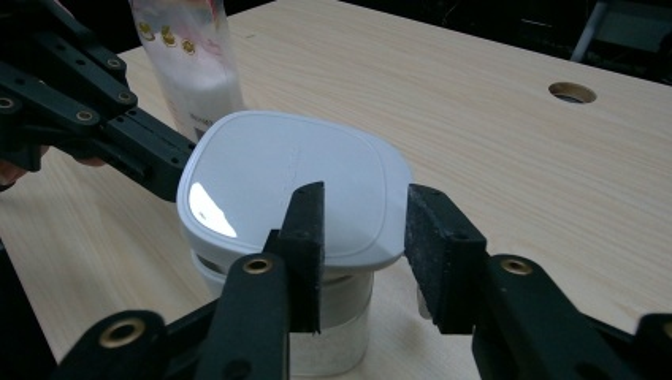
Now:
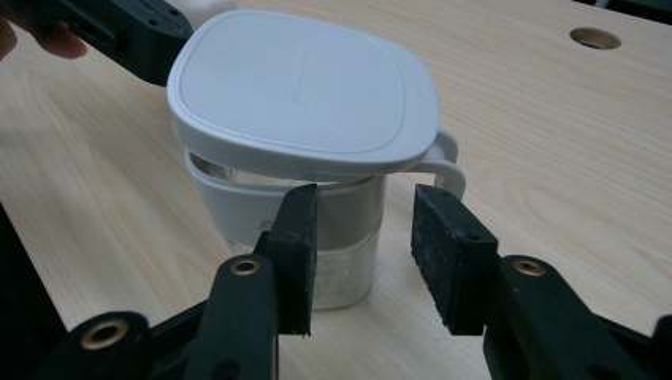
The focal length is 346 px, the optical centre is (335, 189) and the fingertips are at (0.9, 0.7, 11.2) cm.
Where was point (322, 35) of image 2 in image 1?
[317, 131]
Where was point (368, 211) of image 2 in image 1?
[360, 289]
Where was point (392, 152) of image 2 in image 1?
[374, 254]
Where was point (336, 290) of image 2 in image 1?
[331, 360]
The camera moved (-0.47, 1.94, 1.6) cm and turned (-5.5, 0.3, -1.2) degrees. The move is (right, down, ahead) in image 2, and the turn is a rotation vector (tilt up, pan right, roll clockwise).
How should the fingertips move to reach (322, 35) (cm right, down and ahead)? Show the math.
Same point in image 1: (317, 131)
Lens distortion: small
Without the rotation = (317, 131) rotated by (5.5, -0.3, 1.2) degrees = (316, 96)
Shift in y = 96 - 35 = 61 px
Pixels from centre = 96 - 189 = -93 px
Depth = (focal length · move down - pixels from centre · move ahead) / shift = (346 · 1.94 - (-93) · 1.6) / 61 = (671.24 - (-148.8)) / 61 = 820.04 / 61 = 13.4 cm
Right of the camera = (x - centre x) · depth / focal length = (322 - 335) · 13.4 / 346 = -0.5 cm
Down from the camera = (y - centre y) · depth / focal length = (35 - 189) · 13.4 / 346 = -6.0 cm
Offset = (right, down, depth) - fingertips = (-0.5, -6.0, 13.4) - (0.9, 0.7, 11.2) = (-1.4, -6.7, 2.2) cm
Between the fingers? no
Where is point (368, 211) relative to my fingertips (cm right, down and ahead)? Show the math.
Same point in image 1: (360, 289)
Lens distortion: small
Without the rotation = (360, 289) rotated by (5.5, -0.3, 1.2) degrees = (356, 254)
Shift in y = 254 - 211 = 43 px
Pixels from centre = 254 - 189 = 65 px
Depth = (focal length · move down - pixels from centre · move ahead) / shift = (346 · 1.94 - 65 · 1.6) / 43 = (671.24 - 104) / 43 = 567.24 / 43 = 13.2 cm
Right of the camera = (x - centre x) · depth / focal length = (368 - 335) · 13.2 / 346 = 1.3 cm
Down from the camera = (y - centre y) · depth / focal length = (211 - 189) · 13.2 / 346 = 0.8 cm
Offset = (right, down, depth) - fingertips = (1.3, 0.8, 13.2) - (0.9, 0.7, 11.2) = (0.4, 0.1, 2.0) cm
Between the fingers? no
